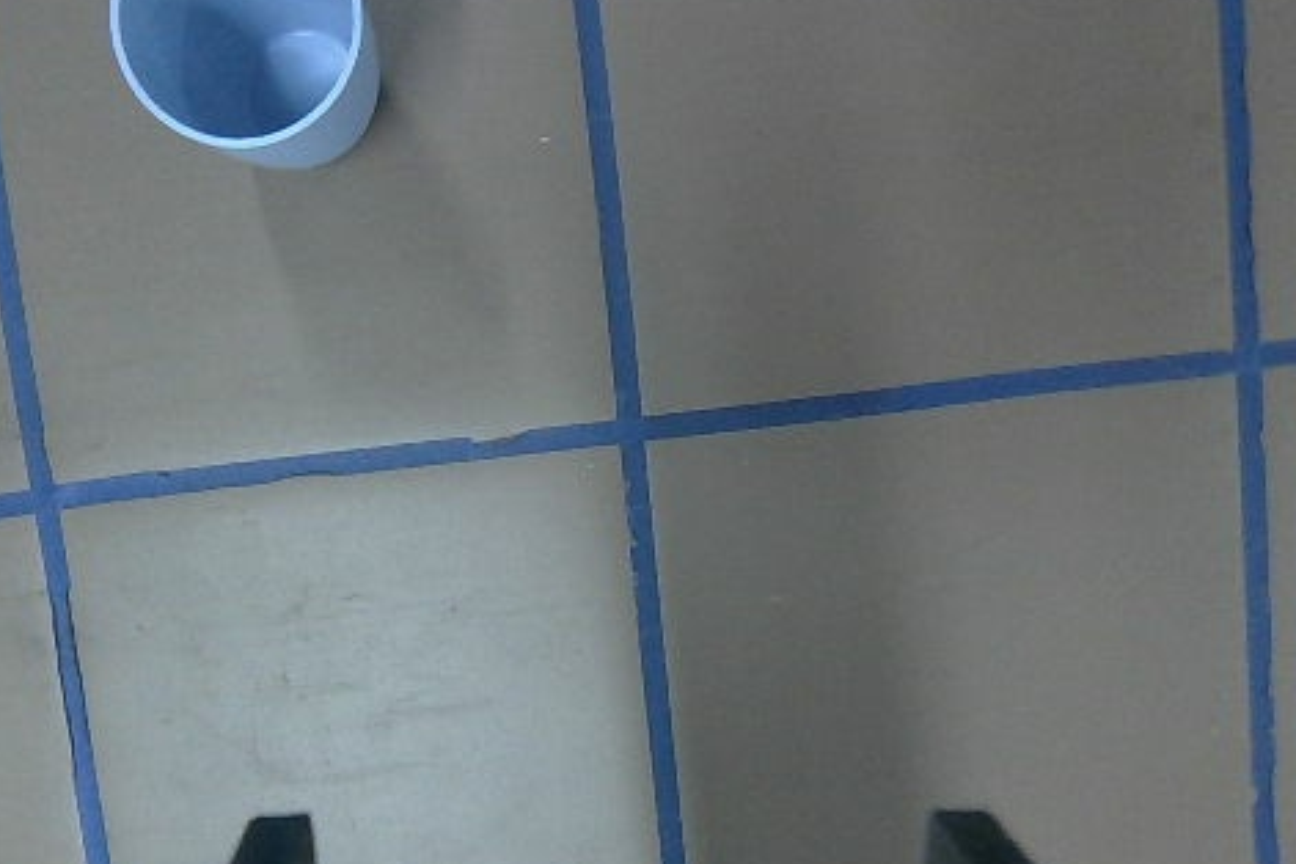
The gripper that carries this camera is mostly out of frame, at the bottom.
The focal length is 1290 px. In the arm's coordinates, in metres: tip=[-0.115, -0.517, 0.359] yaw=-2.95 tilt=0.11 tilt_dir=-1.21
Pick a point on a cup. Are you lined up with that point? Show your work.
Cup: pixel (240, 31)
Where the gripper would land: (596, 553)
Gap right in the image ≈ -0.130 m
Gap up in the image ≈ 0.199 m
Image right, in the arm's axes = (cos(yaw), sin(yaw)) = (cos(-2.95), sin(-2.95)) = (-0.982, -0.190)
Image up, in the arm's axes = (-sin(yaw), cos(yaw)) = (0.190, -0.982)
Move = gap right × image right + gap up × image up = -0.130 × (-0.982, -0.190) + 0.199 × (0.190, -0.982) = (0.165, -0.171) m
New position = tip + move = (-0.115, -0.517) + (0.165, -0.171) = (0.050, -0.688) m
Distance to move = √(0.165² + (-0.171)²) = 0.238 m
Lined up (within 0.02 m)? 0.238 ≥ 0.02, so no
